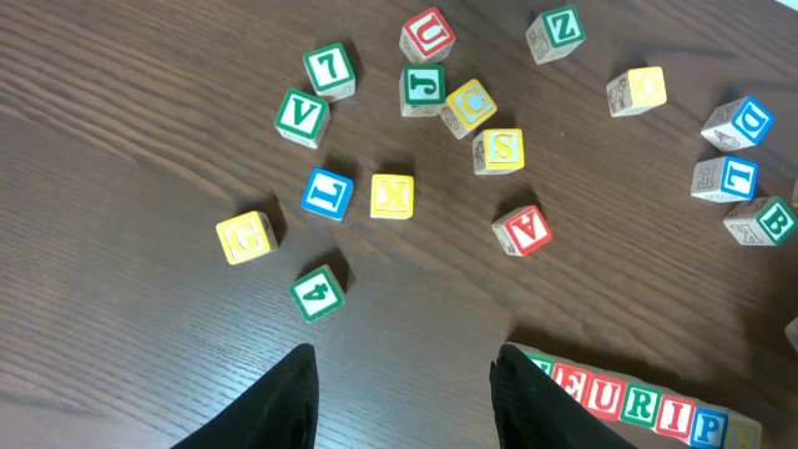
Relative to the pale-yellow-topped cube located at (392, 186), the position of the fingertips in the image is lower.
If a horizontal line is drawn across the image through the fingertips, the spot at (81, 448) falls below it.
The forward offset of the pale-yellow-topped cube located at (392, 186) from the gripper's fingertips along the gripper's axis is 20.4 centimeters.
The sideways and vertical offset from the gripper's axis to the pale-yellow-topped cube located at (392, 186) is 0.7 centimeters left and 3.2 centimeters down.
